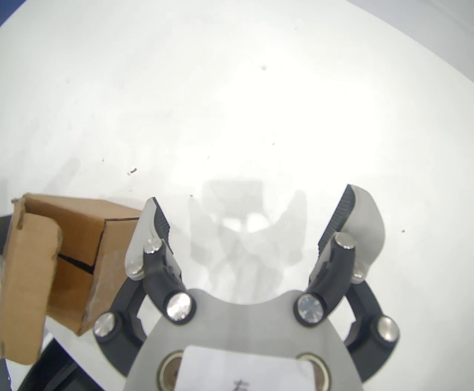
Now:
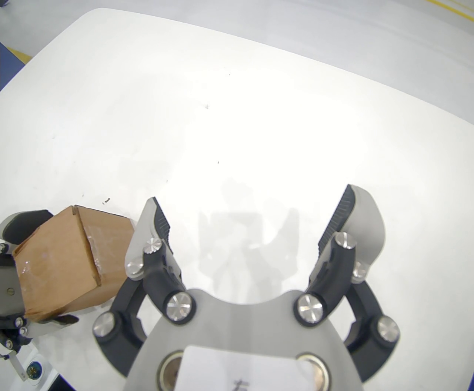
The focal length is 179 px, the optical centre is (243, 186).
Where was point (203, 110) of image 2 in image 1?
[259, 72]
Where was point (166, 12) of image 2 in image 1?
out of view
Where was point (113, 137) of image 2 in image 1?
[142, 91]
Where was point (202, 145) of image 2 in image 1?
[255, 118]
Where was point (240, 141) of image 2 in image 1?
[303, 120]
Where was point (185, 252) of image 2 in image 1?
[225, 247]
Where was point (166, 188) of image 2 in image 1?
[207, 166]
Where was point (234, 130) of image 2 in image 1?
[297, 104]
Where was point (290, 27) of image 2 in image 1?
out of view
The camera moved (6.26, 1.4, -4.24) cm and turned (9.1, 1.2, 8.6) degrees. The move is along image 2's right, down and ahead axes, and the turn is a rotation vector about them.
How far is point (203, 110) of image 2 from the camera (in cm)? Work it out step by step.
In image 1: (259, 72)
Lens distortion: small
With the camera's turn undone = (259, 72) rotated by (-9.1, -1.2, -8.6) degrees = (240, 108)
Shift in x = 240 - 203 = 37 px
Pixels from centre = 240 - 243 = -3 px
Depth = (focal length · move right - pixels from centre · move ahead) / shift = (179 · 6.26 - (-3) · (-4.24)) / 37 = (1120.54 - 12.72) / 37 = 1107.82 / 37 = 29.9 cm
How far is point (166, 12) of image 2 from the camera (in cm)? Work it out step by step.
In image 1: out of view, so can't triangulate
Depth ≈ 158.8 cm
